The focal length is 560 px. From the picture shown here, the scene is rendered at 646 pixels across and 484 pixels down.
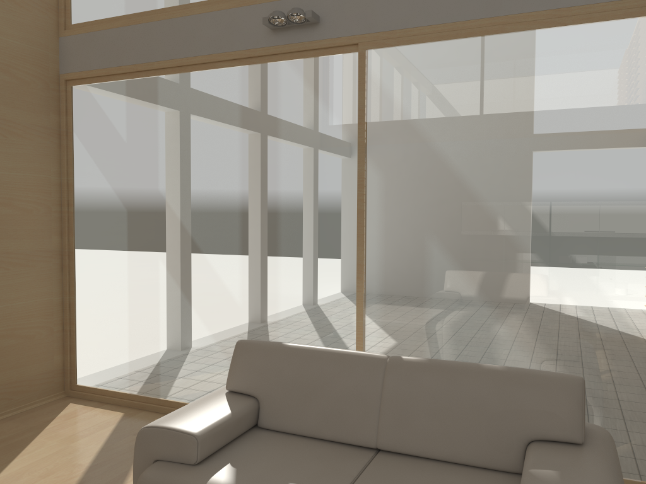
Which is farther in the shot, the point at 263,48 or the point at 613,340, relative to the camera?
the point at 263,48

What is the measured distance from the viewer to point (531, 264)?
3.22 metres

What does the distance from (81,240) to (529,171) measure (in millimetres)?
3524

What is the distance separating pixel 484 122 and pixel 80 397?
3.85 meters

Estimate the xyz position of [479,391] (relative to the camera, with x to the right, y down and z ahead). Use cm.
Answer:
(71, 68, 254)

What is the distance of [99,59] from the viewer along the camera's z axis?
175 inches

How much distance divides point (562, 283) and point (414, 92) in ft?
4.71

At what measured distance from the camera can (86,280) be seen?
4637 mm

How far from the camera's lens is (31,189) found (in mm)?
4416

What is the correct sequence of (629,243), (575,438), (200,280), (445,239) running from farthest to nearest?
(200,280)
(445,239)
(629,243)
(575,438)

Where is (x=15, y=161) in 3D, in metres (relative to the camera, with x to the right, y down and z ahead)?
(-2.35, -0.62, 4.28)

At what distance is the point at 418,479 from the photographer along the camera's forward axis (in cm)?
236

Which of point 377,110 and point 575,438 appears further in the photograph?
point 377,110

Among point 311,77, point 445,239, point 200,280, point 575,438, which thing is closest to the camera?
point 575,438

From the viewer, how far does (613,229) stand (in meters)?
3.05

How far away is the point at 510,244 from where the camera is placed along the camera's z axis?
10.7 feet

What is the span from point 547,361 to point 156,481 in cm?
219

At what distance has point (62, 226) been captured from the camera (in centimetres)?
468

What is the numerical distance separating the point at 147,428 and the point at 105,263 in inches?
90.7

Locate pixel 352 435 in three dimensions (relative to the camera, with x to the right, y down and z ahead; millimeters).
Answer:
(144, 928, 2686)

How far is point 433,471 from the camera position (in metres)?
2.43

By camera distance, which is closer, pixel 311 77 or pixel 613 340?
pixel 613 340

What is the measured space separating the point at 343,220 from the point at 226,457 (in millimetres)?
1706
